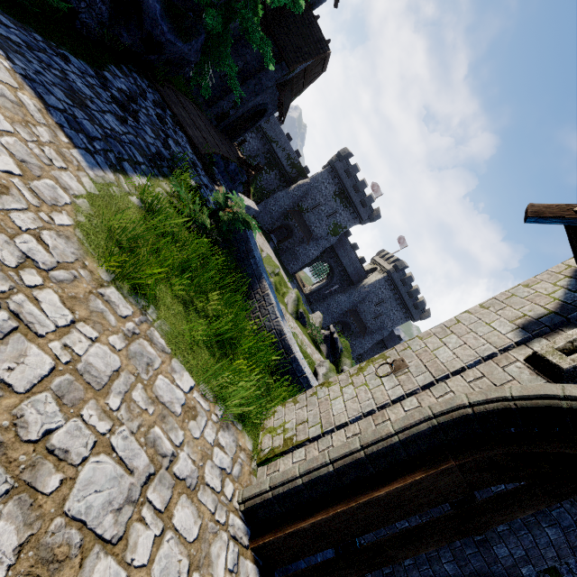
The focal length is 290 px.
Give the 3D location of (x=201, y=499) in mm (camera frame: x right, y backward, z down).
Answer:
(-815, -2701, 1979)

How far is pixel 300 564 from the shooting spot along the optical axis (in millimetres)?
3480

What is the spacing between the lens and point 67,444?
1.96 metres

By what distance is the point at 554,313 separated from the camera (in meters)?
3.21

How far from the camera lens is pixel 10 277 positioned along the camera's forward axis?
2.20 metres

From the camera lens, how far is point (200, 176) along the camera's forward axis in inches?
354

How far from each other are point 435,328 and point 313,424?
7.03ft

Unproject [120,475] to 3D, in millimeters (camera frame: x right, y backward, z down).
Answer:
(-1261, -2164, 1403)

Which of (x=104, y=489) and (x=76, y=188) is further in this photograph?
(x=76, y=188)

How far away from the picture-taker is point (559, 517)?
13.2 feet

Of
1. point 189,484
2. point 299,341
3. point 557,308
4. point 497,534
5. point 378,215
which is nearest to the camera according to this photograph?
point 189,484

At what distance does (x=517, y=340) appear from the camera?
125 inches

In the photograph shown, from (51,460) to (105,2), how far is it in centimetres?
1086

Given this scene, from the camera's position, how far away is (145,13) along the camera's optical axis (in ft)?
25.4

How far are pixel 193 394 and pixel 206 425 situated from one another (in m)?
0.38

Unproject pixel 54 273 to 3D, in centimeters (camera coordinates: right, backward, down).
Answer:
(-210, -260, -13)

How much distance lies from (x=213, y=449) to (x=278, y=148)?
48316mm

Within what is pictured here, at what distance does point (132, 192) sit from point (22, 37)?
3.38 metres

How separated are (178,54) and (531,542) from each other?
13.8 m

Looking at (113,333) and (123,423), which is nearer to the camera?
(123,423)

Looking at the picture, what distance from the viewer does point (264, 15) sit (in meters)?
16.5

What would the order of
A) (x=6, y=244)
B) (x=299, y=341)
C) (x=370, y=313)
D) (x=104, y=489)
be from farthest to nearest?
1. (x=370, y=313)
2. (x=299, y=341)
3. (x=6, y=244)
4. (x=104, y=489)

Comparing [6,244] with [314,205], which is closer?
[6,244]
